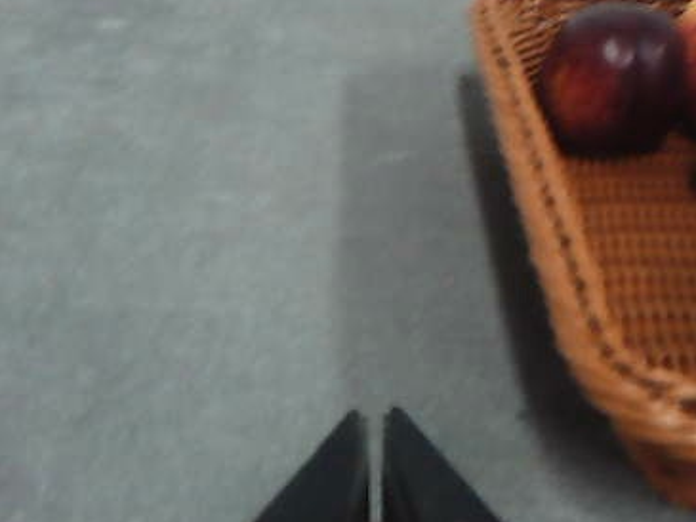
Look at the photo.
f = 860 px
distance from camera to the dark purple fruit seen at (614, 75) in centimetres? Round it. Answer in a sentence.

The depth of the dark purple fruit seen at (614, 75) is 35 centimeters.

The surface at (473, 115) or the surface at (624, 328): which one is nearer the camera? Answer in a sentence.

Between the surface at (473, 115) and the surface at (624, 328), the one closer to the camera is the surface at (624, 328).

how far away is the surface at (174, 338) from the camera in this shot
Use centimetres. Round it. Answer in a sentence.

The range from the camera to the surface at (174, 338) is 30 centimeters.

